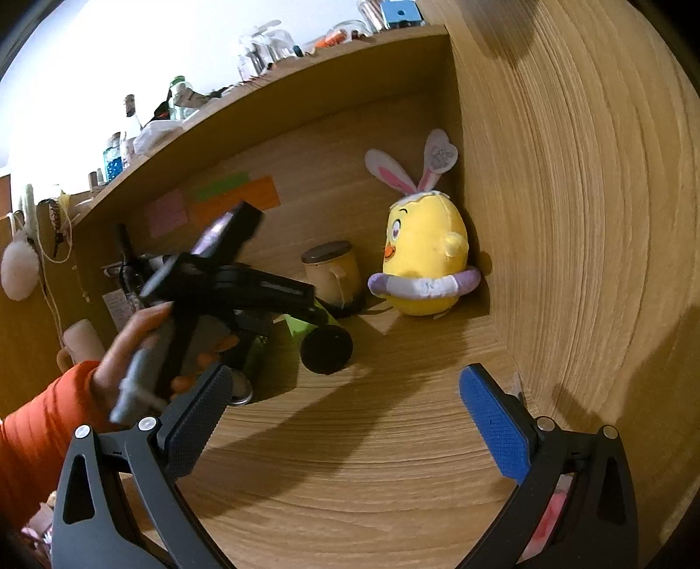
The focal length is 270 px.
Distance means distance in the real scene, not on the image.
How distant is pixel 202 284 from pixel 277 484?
17.8cm

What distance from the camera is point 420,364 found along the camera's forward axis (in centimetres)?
30.0

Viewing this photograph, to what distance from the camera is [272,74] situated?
8.23 inches

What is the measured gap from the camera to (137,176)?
30.6 cm

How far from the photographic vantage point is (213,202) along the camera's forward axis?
508mm

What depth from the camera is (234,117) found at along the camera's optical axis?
274mm

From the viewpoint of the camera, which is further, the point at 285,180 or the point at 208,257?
the point at 285,180

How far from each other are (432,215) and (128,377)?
0.357m

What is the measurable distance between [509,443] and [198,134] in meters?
0.417

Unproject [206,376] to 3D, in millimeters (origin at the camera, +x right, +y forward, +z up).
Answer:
(-54, 92, -34)

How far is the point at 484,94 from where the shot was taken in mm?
165

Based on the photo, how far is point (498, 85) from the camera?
0.134m

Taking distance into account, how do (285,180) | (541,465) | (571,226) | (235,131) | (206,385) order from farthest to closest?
(285,180) > (235,131) > (571,226) > (206,385) > (541,465)

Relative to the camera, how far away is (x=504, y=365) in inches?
9.79

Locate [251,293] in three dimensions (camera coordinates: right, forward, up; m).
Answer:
(-0.071, 0.198, -0.003)

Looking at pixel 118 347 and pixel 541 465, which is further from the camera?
pixel 118 347

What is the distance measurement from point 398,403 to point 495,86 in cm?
30.2
